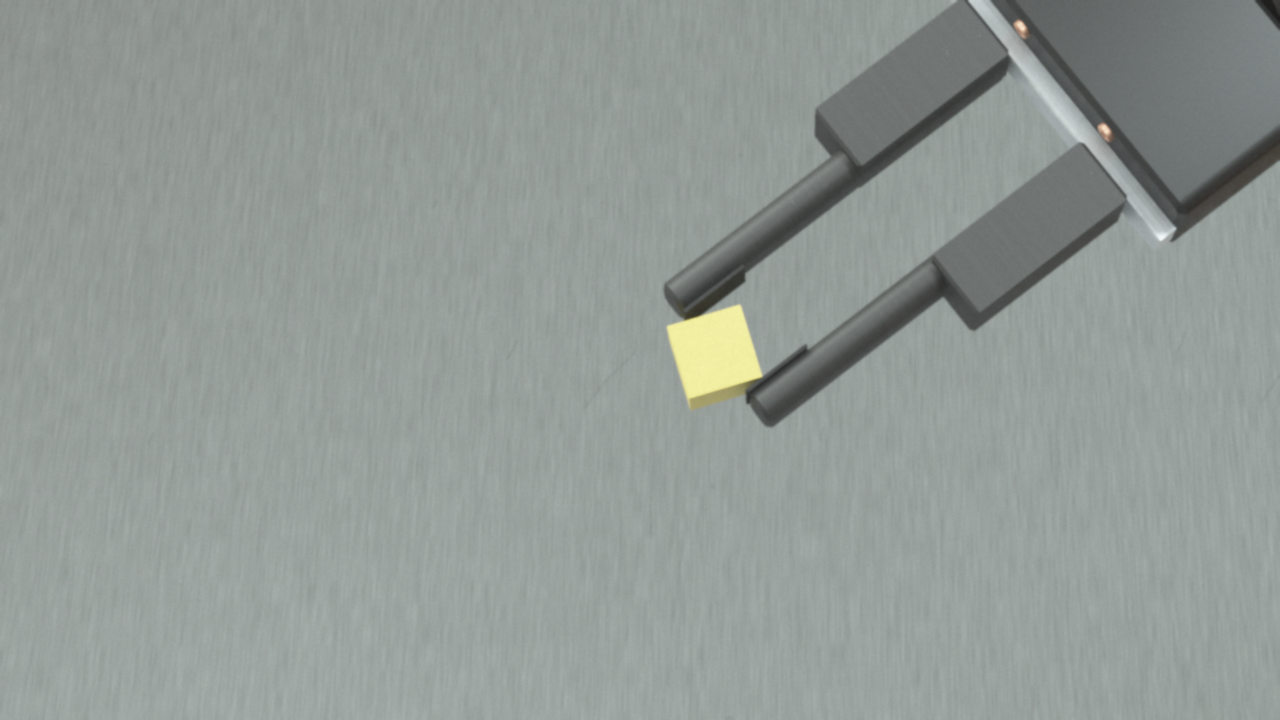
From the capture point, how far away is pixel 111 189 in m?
2.25

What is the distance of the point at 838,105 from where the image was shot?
967mm

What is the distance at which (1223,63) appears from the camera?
958mm

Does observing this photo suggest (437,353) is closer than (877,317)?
No

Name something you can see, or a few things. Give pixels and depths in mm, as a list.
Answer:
- block [714,357]: 960 mm

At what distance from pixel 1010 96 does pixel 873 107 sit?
129.7 cm

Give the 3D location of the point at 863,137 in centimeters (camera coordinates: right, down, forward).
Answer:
(5.7, -5.6, 96.5)

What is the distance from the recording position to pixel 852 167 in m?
0.97

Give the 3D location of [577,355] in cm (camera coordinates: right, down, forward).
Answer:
(-3.5, -0.3, 216.3)

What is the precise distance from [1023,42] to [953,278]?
6.6cm

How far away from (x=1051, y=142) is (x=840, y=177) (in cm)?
127.8

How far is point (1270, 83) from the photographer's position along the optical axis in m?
0.96

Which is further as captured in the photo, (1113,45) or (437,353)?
(437,353)

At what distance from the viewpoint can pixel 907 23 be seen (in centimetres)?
228.7

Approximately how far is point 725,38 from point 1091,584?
1.430 feet

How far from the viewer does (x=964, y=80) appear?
3.172 feet

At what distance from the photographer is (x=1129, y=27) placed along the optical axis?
0.96m
